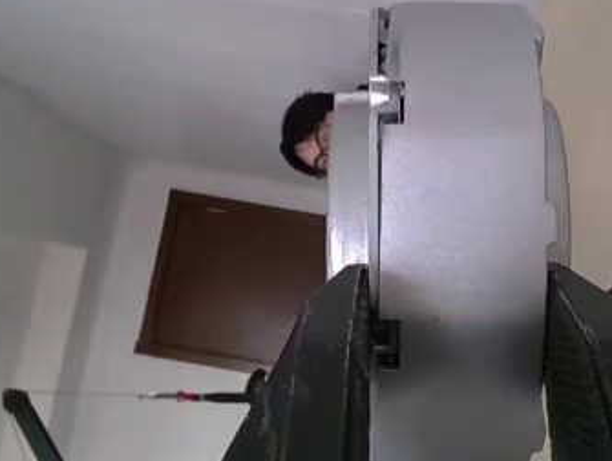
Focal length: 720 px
Input: How far does the camera sit from point (x=357, y=213)?
a. 2 cm
b. 10 cm
c. 6 cm
d. 3 cm
Output: b.
Input: Between point (x=402, y=10) and point (x=583, y=434), which is nearer the lens?
a. point (x=402, y=10)
b. point (x=583, y=434)
Output: b.
Input: Depth of point (x=437, y=114) from the viewer?
a. 10 cm
b. 6 cm
Output: a.
Input: need distance point (x=357, y=213) to point (x=437, y=114)
a. 4 cm
b. 5 cm
c. 2 cm
d. 3 cm
Output: c.
Input: how about point (x=477, y=112), is it farther than 6 cm from the camera
a. No
b. Yes
Output: b.
